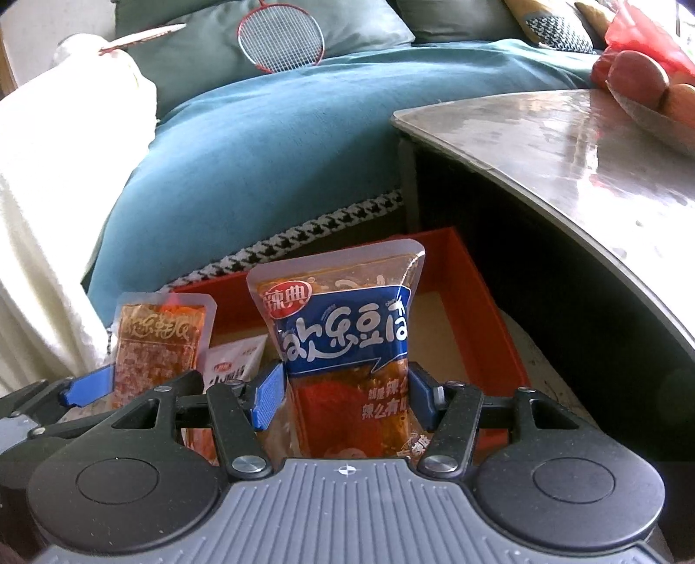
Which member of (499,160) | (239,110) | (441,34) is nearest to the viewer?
(499,160)

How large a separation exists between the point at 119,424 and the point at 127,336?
14.3 centimetres

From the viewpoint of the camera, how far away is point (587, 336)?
0.178 metres

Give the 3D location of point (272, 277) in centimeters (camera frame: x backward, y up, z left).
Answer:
(-12.9, 0.6, 3.0)

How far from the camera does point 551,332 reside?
22.2 centimetres

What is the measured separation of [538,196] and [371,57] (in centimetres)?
55.6

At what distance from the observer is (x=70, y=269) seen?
0.715 ft

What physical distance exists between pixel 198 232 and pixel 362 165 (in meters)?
0.171

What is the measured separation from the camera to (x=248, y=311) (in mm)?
314

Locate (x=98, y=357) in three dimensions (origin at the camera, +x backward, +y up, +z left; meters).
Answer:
(-0.242, -0.062, 0.242)

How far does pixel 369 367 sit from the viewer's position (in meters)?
0.123

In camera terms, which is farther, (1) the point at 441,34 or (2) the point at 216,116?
(1) the point at 441,34

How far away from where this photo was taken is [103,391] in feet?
0.528

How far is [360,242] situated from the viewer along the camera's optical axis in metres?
0.355

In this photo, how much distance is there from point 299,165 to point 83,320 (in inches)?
10.01

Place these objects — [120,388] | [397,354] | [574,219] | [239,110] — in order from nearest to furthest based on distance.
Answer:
[397,354] → [574,219] → [120,388] → [239,110]

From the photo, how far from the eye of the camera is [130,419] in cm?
6.8

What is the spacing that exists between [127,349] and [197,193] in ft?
0.520

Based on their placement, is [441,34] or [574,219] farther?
[441,34]

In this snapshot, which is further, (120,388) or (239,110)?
(239,110)

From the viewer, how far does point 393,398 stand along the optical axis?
0.123m

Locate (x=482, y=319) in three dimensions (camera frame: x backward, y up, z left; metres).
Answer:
(-0.226, -0.019, -0.101)

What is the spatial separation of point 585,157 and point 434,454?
26.4cm
